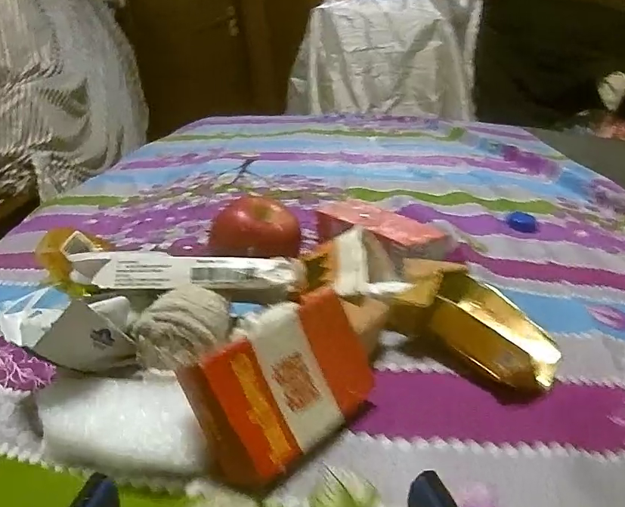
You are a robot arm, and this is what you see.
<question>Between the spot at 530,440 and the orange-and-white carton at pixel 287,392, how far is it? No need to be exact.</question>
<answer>12 cm.</answer>
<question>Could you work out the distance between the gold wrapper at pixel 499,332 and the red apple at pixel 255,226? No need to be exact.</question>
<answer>21 cm.</answer>
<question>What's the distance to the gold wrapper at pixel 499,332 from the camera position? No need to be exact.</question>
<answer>24 cm.</answer>
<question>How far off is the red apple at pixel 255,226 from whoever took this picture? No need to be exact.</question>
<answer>37 cm.</answer>
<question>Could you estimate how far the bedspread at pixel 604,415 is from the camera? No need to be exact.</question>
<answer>21 cm.</answer>
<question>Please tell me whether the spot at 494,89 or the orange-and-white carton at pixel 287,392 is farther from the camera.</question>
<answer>The spot at 494,89.</answer>
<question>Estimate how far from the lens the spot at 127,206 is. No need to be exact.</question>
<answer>60 cm.</answer>
